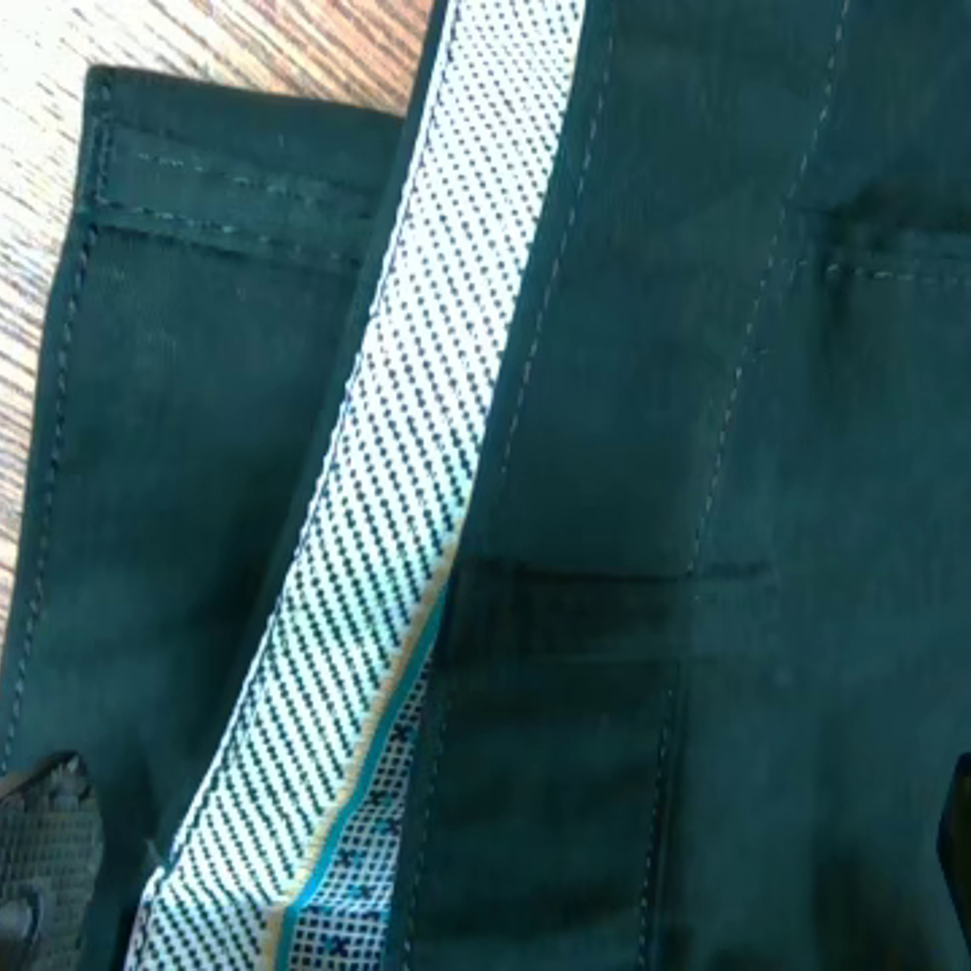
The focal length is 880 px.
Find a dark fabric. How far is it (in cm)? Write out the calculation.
Position in the image: (198, 346)
Edges: (24, 502), (276, 547)
Size in the image = √((276 - 24)² + (547 - 502)²) = 256 px
Real size ≈ 3.2 cm
Distance = focal length × real size / size in the image = 880 × 3.2 / 256 = 11.0 cm
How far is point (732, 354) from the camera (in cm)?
13.8
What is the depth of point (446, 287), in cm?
11.7
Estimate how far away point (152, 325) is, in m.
0.113
